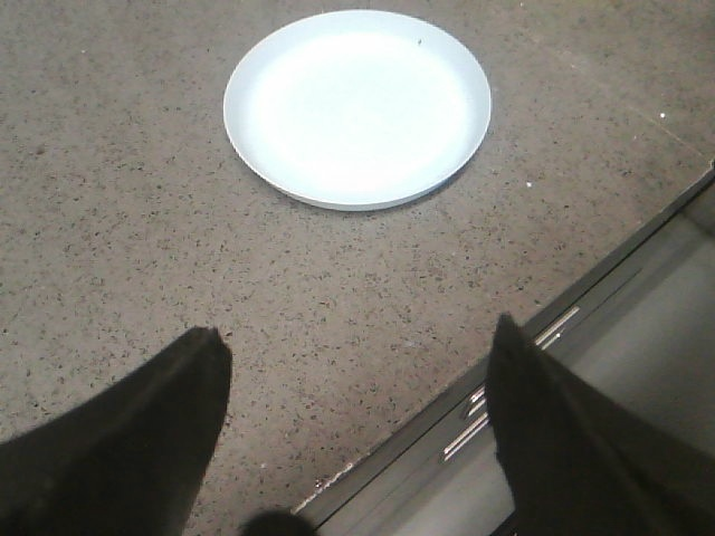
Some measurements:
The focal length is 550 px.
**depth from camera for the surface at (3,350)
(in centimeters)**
31.0 cm

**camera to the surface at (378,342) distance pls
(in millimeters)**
306 mm

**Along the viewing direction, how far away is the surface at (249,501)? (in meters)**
0.266 m

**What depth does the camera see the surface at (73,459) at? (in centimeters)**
6.8 cm

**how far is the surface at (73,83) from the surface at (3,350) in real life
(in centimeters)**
21.6 cm

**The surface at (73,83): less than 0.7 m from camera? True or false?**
true

